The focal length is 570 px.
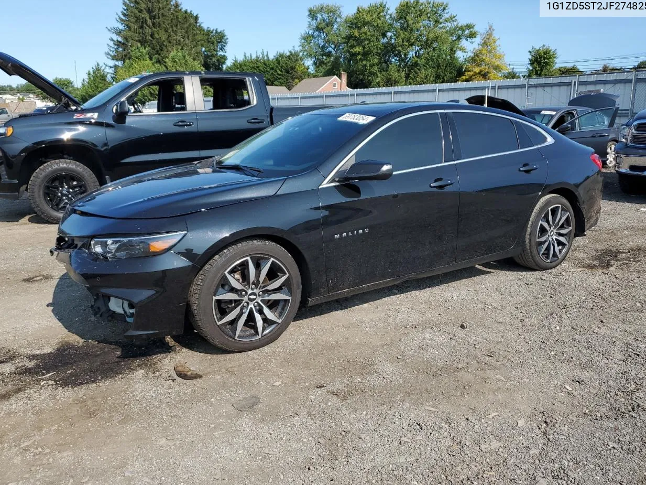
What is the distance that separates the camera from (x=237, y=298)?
147 inches

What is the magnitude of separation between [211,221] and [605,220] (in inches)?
248

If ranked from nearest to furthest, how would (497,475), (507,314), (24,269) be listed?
(497,475) → (507,314) → (24,269)

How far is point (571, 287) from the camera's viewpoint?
510 cm

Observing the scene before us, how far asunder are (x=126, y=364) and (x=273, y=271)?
1146 mm

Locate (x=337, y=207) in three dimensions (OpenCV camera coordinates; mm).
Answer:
(101, -247, 4042)

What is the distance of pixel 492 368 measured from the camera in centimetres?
361

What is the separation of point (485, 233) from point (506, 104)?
2800 mm

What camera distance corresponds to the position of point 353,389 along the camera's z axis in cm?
339

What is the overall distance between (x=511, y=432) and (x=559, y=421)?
0.99 feet

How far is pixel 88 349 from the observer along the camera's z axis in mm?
3970

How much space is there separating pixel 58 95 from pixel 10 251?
9.32 ft

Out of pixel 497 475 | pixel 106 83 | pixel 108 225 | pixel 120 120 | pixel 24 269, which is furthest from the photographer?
pixel 106 83

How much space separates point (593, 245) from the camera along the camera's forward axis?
21.4 ft

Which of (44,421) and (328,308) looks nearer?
(44,421)

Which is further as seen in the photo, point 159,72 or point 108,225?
point 159,72

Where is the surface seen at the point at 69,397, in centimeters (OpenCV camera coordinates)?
(-149, 91, 333)

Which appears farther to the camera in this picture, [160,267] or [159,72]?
[159,72]

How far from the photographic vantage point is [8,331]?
14.2ft

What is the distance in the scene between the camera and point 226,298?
12.1ft

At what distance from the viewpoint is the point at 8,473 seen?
8.66 feet

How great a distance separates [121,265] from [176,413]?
0.99m

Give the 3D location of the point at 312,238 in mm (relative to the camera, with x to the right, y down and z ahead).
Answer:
(-73, -29, 3948)
